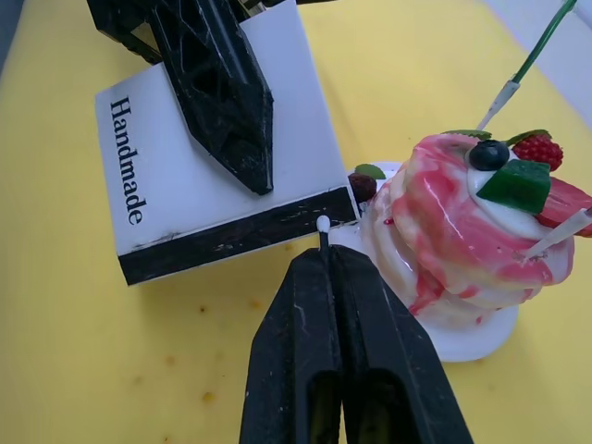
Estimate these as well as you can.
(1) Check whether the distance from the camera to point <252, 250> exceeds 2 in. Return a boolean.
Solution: True
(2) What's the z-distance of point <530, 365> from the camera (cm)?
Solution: 19.4 cm from the camera.
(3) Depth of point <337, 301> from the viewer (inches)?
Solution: It's about 2.9 in away.
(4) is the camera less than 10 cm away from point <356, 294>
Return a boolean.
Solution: True
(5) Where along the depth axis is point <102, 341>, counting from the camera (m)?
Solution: That's 0.137 m.
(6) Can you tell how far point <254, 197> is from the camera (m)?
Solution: Roughly 0.114 m.
